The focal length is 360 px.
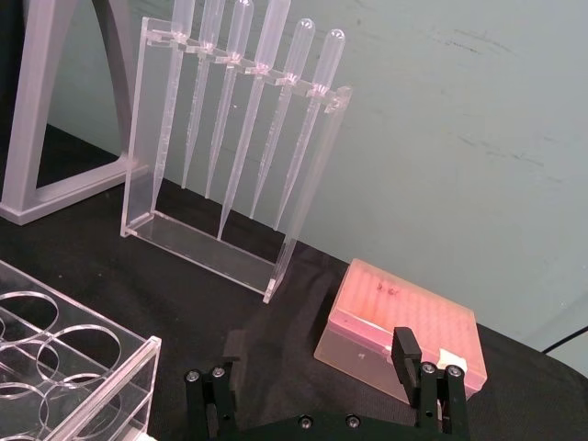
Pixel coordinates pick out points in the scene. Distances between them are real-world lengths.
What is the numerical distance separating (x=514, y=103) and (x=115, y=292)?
2.055 feet

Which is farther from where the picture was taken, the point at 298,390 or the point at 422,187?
the point at 422,187

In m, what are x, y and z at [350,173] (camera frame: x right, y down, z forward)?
(0.111, -0.093, 0.702)

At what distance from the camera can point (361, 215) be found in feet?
2.400

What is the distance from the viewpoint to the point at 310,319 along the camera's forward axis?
339 millimetres

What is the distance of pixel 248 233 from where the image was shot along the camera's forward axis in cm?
42.7

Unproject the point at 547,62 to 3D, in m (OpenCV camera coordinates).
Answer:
(0.383, -0.239, 0.541)

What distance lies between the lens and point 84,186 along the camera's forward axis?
386mm

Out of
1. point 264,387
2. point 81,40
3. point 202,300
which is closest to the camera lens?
point 264,387

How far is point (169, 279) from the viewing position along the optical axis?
0.328m

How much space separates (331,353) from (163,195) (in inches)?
11.13

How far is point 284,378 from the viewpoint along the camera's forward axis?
0.922ft

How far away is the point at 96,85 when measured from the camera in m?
0.804

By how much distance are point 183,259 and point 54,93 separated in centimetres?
74.1

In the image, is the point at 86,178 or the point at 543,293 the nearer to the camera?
the point at 86,178

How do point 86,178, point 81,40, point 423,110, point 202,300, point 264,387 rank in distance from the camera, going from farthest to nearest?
1. point 81,40
2. point 423,110
3. point 86,178
4. point 202,300
5. point 264,387

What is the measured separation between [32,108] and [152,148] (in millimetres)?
93

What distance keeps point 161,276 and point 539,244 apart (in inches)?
25.97

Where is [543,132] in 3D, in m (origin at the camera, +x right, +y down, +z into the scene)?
(0.406, -0.144, 0.581)

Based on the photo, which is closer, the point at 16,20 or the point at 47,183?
the point at 16,20

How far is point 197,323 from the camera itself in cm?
29.8

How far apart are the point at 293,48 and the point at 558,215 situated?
23.65 inches

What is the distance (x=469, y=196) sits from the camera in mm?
658
